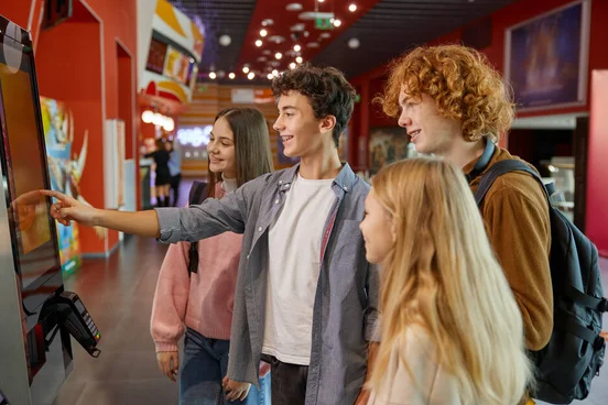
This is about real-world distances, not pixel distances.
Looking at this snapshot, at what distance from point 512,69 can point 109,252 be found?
7.27 metres

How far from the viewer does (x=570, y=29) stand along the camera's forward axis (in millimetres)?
8578

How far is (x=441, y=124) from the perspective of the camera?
61.5 inches

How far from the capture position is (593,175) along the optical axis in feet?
27.7

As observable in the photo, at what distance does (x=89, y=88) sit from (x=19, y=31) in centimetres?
618

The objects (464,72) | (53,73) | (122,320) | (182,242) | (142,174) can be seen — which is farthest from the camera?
(142,174)

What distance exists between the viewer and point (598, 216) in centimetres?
848

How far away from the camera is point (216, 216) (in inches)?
69.3

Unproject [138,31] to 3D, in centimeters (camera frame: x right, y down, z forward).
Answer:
(-283, -293, 1009)

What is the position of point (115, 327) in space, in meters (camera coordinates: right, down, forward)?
(-1.48, 0.98, 4.62)

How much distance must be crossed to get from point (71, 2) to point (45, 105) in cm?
128

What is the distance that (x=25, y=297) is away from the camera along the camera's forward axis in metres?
1.27

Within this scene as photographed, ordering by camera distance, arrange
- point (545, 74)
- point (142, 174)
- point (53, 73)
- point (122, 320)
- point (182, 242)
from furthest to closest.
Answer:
point (142, 174) → point (545, 74) → point (53, 73) → point (122, 320) → point (182, 242)

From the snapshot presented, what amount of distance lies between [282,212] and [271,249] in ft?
0.35

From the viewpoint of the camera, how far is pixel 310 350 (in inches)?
63.3

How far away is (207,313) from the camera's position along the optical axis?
2012mm

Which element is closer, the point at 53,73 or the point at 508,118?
the point at 508,118

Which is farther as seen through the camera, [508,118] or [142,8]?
[142,8]

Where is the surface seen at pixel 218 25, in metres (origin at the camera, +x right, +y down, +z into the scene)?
(-1.90, -3.93, 13.16)

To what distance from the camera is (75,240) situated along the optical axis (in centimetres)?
677

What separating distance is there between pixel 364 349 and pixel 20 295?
33.0 inches

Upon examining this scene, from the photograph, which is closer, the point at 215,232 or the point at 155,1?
the point at 215,232

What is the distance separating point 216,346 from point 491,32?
417 inches
